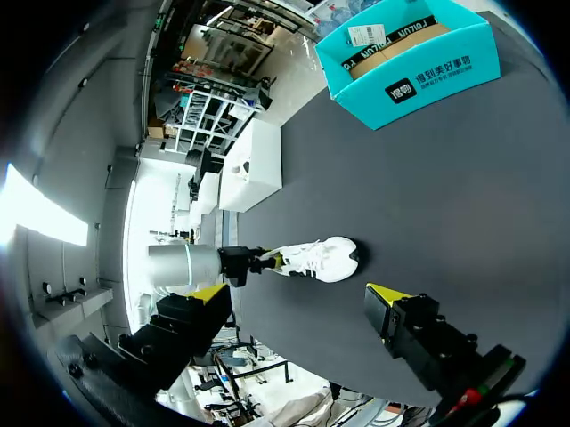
<question>Could you estimate how far the sneaker at (316, 260) is from the camera? Reply in plain English.</question>
<answer>Roughly 41.5 centimeters from the viewpoint.</answer>
<question>how far the sneaker at (316, 260) from the spot at pixel (291, 127)
Reply in plain English.</question>
<answer>About 55.6 centimeters, straight-line.</answer>
<question>is the spot at pixel (453, 165) behind the spot at pixel (274, 146) depth-wise</question>
<answer>no</answer>
